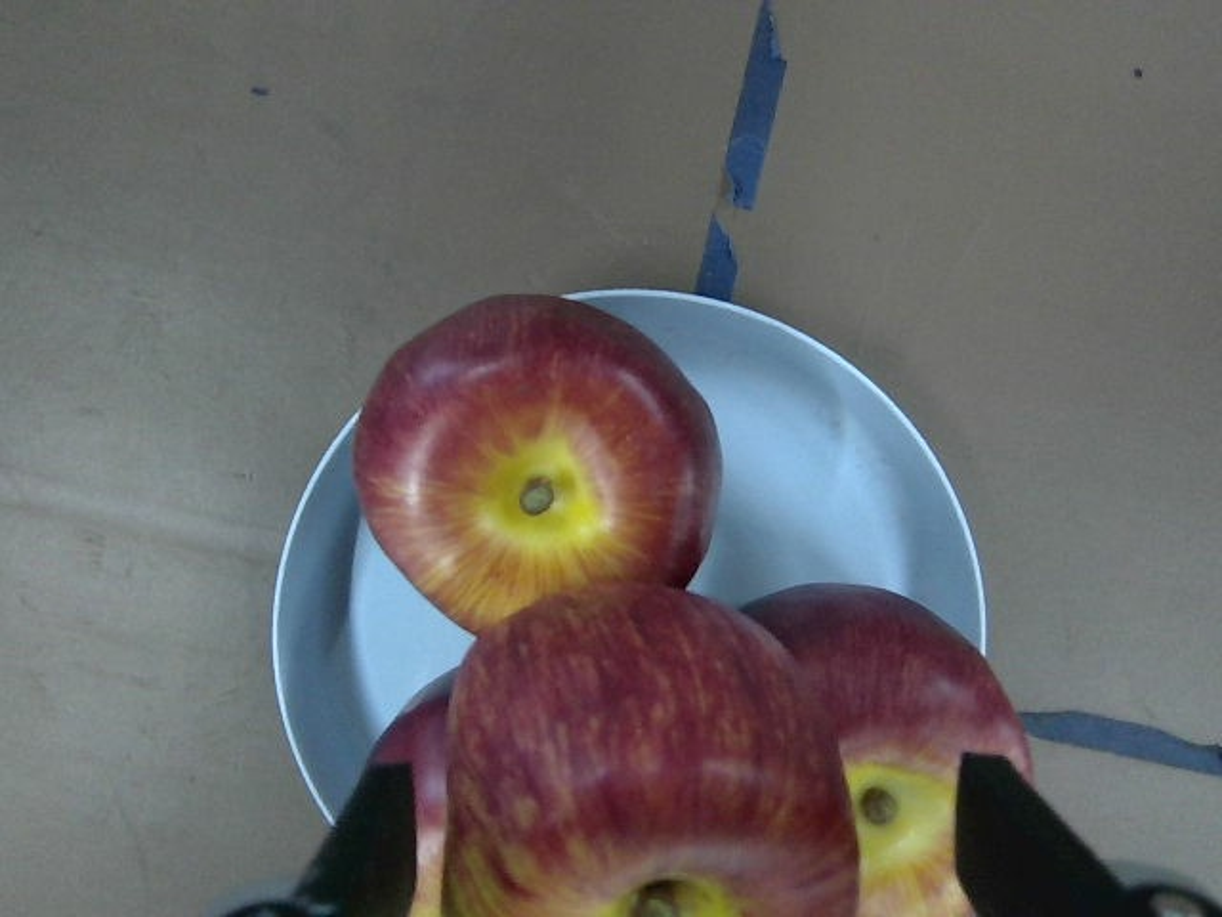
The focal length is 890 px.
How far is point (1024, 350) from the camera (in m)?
0.236
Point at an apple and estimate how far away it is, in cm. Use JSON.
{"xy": [537, 453], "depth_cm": 16.8}
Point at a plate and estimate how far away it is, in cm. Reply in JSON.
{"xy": [837, 495], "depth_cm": 23.8}
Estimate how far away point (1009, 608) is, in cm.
24.5
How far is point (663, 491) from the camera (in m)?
0.168
